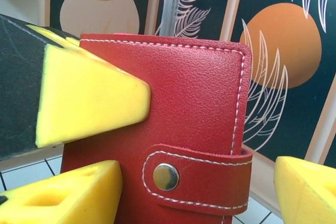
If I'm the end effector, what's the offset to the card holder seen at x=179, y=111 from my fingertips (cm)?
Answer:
left 0.6; up 2.3; forward 0.8
